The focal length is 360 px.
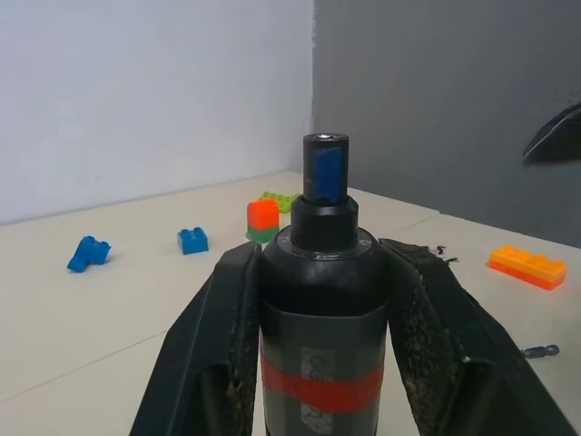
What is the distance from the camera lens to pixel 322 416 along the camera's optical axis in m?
0.086

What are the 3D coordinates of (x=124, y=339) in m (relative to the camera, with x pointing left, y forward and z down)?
(0.133, 0.286, 0.096)

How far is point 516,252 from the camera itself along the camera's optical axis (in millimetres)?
393

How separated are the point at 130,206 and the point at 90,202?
64 mm

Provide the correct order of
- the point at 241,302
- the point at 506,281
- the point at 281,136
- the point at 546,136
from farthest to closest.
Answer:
the point at 281,136, the point at 506,281, the point at 546,136, the point at 241,302

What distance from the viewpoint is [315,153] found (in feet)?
0.259

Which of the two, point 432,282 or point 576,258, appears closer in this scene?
point 432,282

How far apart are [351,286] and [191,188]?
671 mm

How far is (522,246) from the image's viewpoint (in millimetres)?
451

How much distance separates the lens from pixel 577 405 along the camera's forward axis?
0.222m

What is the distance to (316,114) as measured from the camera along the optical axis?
844 mm

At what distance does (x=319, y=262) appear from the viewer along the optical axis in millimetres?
81

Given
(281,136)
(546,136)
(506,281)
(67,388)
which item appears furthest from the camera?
(281,136)

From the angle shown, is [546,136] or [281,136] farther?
[281,136]

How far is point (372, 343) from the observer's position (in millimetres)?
84

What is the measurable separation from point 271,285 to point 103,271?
371mm

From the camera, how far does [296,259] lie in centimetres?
8.3

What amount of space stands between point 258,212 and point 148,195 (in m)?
0.304

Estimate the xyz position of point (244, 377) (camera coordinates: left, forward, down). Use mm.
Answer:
(8, 65, 29)

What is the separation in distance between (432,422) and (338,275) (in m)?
0.033

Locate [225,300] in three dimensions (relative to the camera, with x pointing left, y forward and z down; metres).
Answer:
(0.012, 0.070, 0.015)

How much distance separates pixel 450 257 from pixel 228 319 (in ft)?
1.358

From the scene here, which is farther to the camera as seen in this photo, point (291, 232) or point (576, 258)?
point (576, 258)
